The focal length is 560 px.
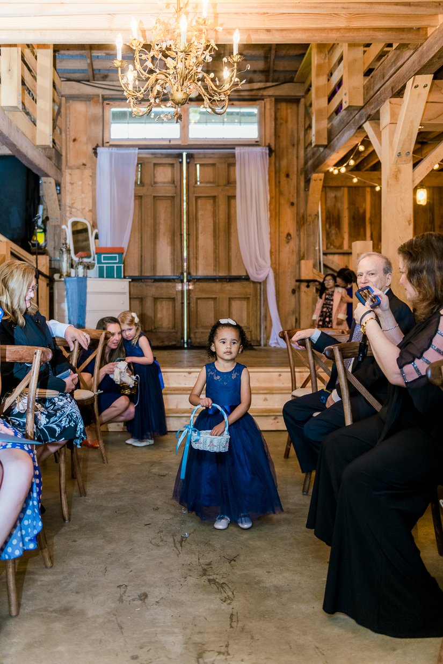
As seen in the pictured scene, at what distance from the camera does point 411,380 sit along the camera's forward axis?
72.7 inches

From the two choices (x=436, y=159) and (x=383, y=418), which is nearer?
(x=383, y=418)

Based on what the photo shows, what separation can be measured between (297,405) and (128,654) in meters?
1.84

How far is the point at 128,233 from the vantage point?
8.36 metres

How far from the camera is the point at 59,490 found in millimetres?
3244

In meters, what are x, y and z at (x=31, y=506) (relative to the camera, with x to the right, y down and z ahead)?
(-0.70, 0.65, 2.07)

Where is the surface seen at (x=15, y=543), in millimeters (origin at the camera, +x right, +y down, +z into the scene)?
(-735, 757, 2000)

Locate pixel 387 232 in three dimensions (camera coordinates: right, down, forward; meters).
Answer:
(1.57, -0.94, 5.27)

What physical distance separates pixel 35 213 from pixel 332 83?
443 centimetres

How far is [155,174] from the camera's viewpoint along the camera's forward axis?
8.60 m

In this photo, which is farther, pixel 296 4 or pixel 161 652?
pixel 296 4

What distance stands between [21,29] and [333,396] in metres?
3.71

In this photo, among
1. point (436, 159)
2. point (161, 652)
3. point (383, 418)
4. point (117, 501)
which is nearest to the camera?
point (161, 652)

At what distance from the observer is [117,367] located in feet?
13.8

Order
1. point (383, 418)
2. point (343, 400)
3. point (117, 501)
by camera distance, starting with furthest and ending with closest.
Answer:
point (117, 501) → point (343, 400) → point (383, 418)

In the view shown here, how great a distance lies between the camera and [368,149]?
26.3ft

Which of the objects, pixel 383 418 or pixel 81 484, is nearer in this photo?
pixel 383 418

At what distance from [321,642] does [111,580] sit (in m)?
0.87

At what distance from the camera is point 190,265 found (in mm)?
8578

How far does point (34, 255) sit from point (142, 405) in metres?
4.26

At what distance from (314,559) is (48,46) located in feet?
20.8

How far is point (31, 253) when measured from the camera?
788cm

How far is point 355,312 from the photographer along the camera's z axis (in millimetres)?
2186
